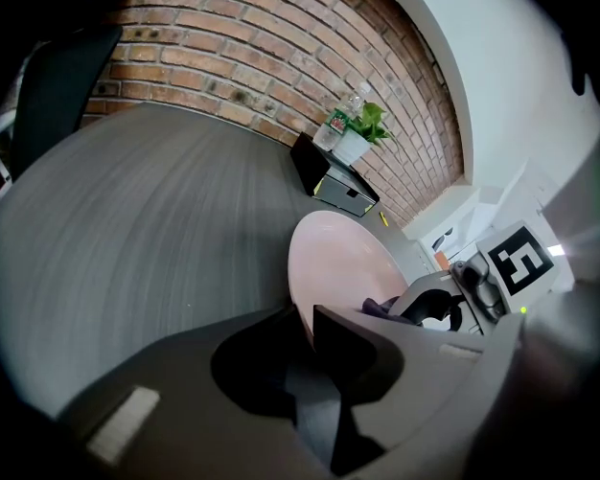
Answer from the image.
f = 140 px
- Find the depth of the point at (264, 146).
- Around 360 millimetres.
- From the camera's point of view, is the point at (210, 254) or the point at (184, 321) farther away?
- The point at (210, 254).
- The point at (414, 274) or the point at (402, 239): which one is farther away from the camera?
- The point at (402, 239).
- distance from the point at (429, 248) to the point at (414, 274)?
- Around 1127 millimetres.
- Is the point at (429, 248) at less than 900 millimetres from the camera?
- No.
